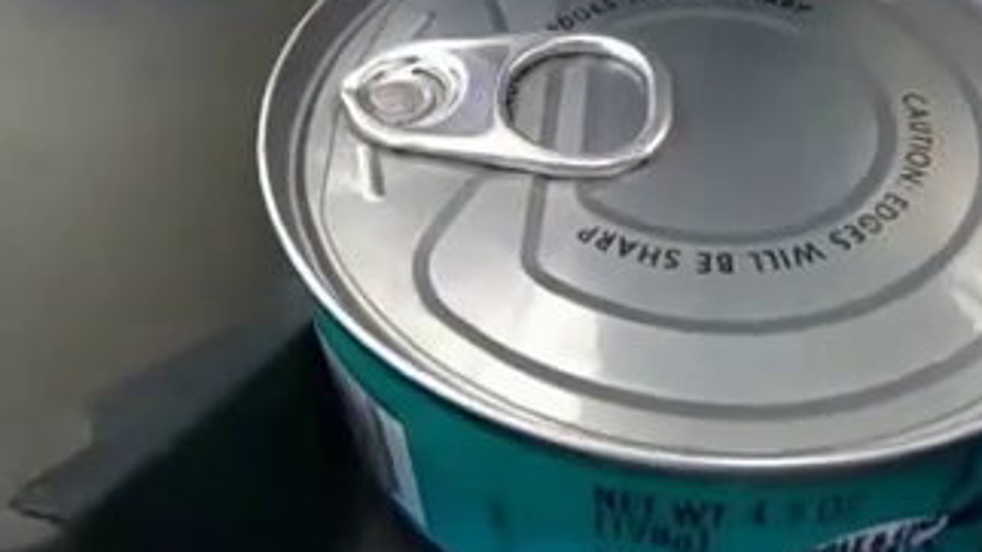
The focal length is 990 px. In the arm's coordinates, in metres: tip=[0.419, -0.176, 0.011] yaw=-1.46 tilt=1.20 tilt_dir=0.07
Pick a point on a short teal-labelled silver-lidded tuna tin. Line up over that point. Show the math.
Short teal-labelled silver-lidded tuna tin: at (727, 245)
Spot straight below the gripper: (707, 322)
Offset right in the image: about -0.004 m
Offset up in the image: about -0.014 m, ignoring height (the point only appears above the landing spot because of the viewpoint)
Image right, in the arm's axes = (cos(yaw), sin(yaw)) = (cos(-1.46), sin(-1.46)) = (0.111, -0.994)
Image up, in the arm's axes = (-sin(yaw), cos(yaw)) = (0.994, 0.111)
Move = offset right * image right + offset up * image up = -0.004 * (0.111, -0.994) + (-0.014) * (0.994, 0.111) = (-0.014, 0.002) m
Goal = tip + move = (0.419, -0.176) + (-0.014, 0.002) = (0.405, -0.174) m
Length of the move = sqrt((-0.014)^2 + 0.002^2) = 0.014 m
Already lined up (within 0.02 m)? 0.014 < 0.02, so yes
